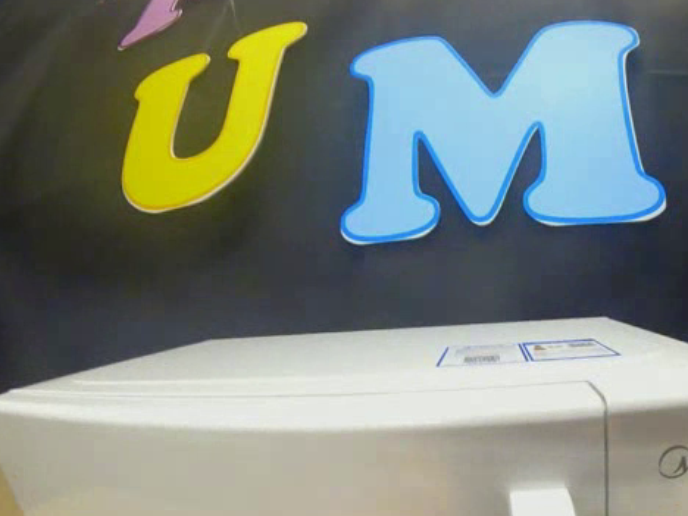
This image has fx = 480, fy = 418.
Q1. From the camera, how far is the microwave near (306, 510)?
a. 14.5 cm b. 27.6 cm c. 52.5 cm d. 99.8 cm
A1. a

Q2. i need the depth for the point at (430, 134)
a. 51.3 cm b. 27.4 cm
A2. a

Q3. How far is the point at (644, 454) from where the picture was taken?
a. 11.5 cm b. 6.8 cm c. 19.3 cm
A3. a

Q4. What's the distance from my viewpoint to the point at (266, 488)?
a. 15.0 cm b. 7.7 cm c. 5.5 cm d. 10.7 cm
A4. a

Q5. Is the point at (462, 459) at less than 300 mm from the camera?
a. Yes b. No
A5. a

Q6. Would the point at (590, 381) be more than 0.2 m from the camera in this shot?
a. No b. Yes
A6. a

